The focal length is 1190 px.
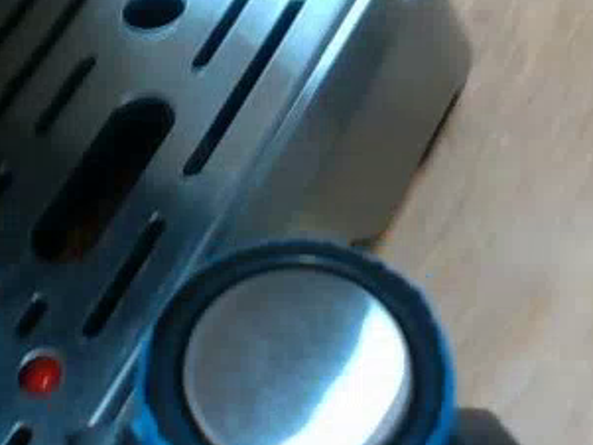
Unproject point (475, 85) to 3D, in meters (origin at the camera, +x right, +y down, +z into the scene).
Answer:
(0.055, -0.042, 0.373)

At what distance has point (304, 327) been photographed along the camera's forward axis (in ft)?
0.31

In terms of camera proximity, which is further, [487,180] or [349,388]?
[487,180]

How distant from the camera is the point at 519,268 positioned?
0.33 meters

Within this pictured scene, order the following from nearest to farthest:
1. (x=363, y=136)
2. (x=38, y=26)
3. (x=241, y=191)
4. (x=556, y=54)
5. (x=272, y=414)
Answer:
(x=272, y=414)
(x=241, y=191)
(x=363, y=136)
(x=38, y=26)
(x=556, y=54)

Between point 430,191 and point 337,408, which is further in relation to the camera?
point 430,191

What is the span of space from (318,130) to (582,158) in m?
0.09

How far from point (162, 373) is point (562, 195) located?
0.874 ft

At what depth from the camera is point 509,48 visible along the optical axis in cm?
38.0

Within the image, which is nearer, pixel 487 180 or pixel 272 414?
pixel 272 414

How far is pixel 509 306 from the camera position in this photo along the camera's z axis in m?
0.33

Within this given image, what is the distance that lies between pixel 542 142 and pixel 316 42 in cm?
8.2

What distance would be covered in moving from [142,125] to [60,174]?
0.03 m

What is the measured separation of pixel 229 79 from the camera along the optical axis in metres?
0.31

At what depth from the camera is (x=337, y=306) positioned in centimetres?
9.5

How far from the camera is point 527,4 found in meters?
0.39

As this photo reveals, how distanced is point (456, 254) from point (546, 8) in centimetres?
9.8

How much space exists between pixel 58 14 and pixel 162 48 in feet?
0.12

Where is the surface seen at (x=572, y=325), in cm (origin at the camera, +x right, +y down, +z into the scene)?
(7.3, 2.7, 31.8)

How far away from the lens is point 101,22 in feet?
1.10

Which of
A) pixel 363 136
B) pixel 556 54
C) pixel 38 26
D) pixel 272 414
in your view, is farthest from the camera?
pixel 556 54

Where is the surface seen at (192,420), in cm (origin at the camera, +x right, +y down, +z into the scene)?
(-0.8, 1.5, 9.0)

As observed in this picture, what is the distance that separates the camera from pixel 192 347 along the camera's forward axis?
9.3cm
